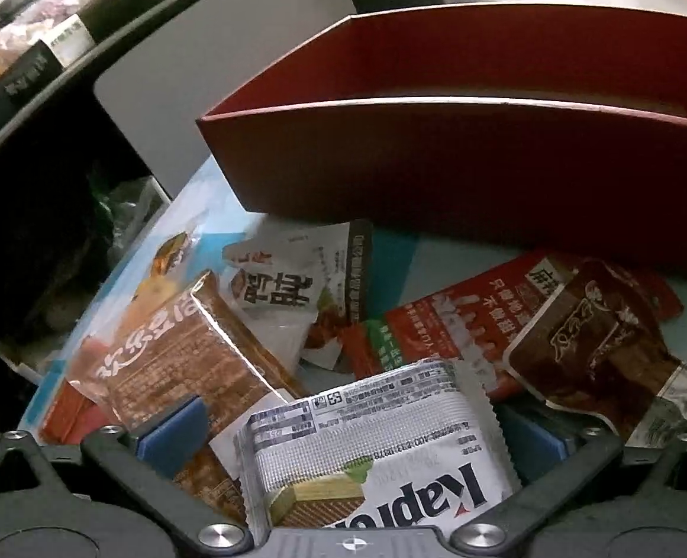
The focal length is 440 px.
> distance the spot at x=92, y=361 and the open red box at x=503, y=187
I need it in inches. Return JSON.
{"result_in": 9.3}
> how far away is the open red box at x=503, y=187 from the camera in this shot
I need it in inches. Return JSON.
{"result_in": 6.6}
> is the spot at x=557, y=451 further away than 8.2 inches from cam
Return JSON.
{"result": false}
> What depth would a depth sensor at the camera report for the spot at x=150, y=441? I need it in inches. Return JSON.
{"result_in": 3.7}
